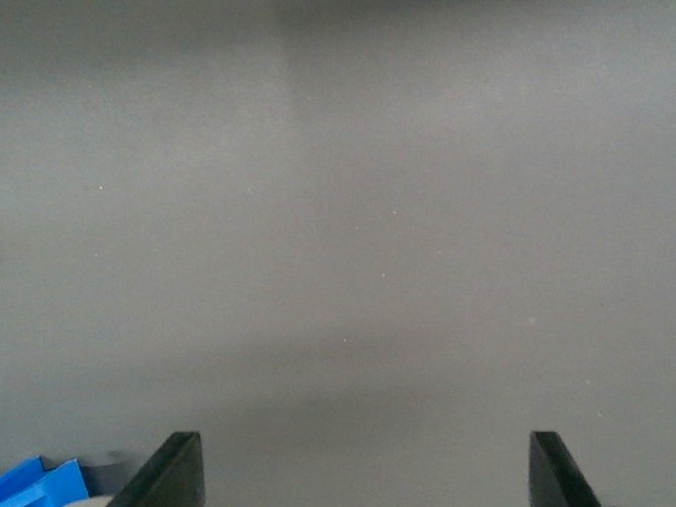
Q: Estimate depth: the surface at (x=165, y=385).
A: around 619 millimeters
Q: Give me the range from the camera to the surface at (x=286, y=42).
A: around 542 millimeters
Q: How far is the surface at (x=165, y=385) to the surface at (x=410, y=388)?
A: around 264 millimeters
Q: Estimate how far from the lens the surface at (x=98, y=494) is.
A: around 653 millimeters
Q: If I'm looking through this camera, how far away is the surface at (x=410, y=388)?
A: around 579 millimeters
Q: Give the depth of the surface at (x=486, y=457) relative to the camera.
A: around 579 millimeters
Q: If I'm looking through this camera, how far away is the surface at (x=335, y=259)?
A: around 569 millimeters
